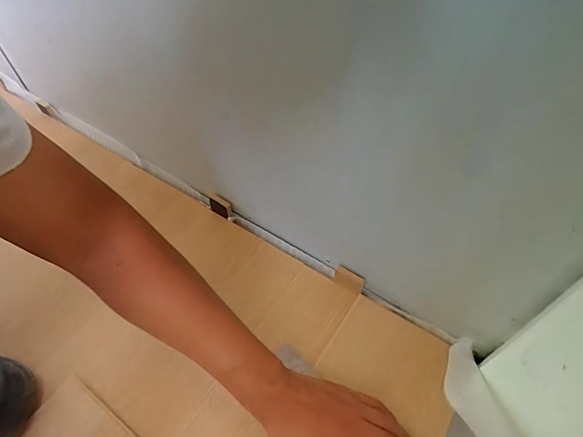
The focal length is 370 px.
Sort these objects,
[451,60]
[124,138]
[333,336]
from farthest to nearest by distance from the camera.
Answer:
[124,138]
[333,336]
[451,60]

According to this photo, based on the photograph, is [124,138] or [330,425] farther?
[124,138]

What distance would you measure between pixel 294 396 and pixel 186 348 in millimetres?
120

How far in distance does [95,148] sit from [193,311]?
3.085 ft

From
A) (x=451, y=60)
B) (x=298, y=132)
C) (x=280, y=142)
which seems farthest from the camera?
(x=280, y=142)

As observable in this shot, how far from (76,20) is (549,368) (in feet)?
4.197

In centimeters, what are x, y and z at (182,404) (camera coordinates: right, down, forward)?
(-13.2, 22.5, 44.5)

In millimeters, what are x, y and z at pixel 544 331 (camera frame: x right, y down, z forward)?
(214, 95, 311)

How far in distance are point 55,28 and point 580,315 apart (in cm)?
133.6

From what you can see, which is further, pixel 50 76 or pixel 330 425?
pixel 50 76

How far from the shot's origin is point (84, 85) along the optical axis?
108.8 cm

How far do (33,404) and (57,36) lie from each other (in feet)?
3.436

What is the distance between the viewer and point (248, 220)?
59.3cm

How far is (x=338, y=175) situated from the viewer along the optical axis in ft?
1.286

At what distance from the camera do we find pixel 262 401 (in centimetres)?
36.7

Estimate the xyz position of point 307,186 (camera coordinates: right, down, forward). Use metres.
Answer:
(0.020, -0.039, 0.443)

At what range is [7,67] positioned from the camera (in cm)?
111.5

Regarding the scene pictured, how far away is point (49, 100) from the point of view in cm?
112.8

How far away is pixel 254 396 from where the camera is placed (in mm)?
367

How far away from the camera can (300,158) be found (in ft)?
1.306

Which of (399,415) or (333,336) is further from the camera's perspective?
(333,336)

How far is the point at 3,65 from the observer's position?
111.3 cm

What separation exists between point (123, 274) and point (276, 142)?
20.1 centimetres
